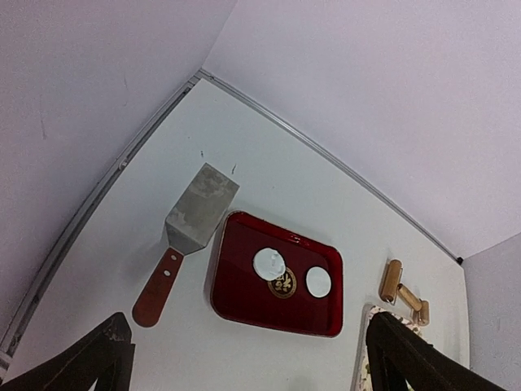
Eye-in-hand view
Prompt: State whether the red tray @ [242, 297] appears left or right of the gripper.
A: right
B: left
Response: B

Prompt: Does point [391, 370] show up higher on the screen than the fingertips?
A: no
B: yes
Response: A

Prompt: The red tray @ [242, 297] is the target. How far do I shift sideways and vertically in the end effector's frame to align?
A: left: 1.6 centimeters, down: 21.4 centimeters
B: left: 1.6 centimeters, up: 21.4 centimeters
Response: A

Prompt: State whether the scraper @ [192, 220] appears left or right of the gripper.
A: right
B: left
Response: B

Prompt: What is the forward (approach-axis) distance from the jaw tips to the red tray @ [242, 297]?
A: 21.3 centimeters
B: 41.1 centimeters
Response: A

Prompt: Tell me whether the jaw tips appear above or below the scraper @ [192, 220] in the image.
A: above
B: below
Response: B

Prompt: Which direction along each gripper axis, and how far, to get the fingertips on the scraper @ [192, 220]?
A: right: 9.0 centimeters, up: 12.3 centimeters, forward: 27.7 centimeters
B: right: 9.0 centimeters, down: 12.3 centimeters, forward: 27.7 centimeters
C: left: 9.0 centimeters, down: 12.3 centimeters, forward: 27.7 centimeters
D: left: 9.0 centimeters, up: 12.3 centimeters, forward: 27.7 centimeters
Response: C

